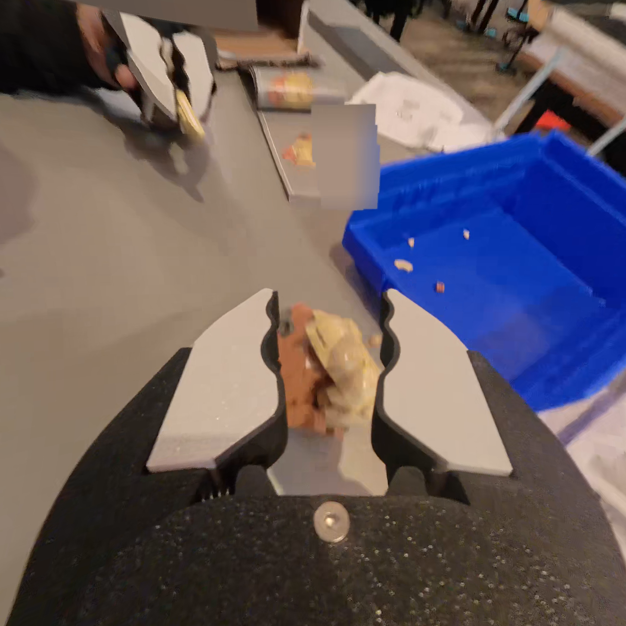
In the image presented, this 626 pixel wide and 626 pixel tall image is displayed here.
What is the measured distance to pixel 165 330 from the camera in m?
0.251

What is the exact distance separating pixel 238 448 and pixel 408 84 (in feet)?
2.079

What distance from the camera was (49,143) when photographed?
33.7cm

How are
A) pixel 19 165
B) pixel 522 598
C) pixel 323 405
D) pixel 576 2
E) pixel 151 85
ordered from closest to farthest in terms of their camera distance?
pixel 522 598 < pixel 323 405 < pixel 151 85 < pixel 19 165 < pixel 576 2

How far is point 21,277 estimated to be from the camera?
0.256m

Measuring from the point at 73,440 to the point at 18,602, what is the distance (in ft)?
0.648

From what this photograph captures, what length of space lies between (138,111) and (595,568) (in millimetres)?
520

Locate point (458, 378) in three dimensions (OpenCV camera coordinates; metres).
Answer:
(0.041, 0.018, 0.081)

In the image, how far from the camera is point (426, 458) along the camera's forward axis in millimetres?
63

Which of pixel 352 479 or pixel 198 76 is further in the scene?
pixel 198 76

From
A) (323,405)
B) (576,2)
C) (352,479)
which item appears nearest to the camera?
(323,405)

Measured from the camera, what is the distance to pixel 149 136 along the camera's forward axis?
0.370m

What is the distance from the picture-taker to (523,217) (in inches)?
15.40

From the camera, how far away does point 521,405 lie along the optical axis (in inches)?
2.85

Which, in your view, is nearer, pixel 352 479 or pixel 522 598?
pixel 522 598

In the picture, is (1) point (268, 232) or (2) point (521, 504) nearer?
(2) point (521, 504)

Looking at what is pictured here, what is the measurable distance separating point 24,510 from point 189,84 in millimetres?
331

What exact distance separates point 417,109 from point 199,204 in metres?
0.403

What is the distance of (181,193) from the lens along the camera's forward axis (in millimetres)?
332

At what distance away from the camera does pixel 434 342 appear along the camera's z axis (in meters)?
0.093

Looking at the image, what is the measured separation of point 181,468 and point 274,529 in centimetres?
2.5

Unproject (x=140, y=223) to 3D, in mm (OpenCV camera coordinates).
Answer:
(-164, -86, 303)

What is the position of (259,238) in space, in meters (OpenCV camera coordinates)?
(-0.053, -0.076, 0.317)
